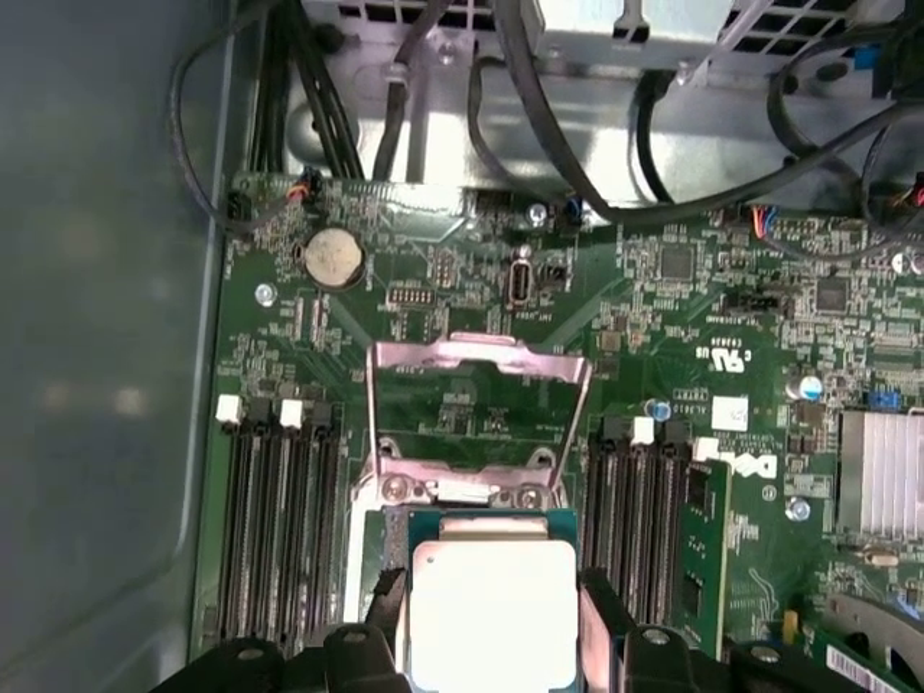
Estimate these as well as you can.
Planning a pinch grasp: is the coin battery seen at (x=331, y=257) narrower than the 4.4 cm finger gap?
(a) Yes (b) No
a
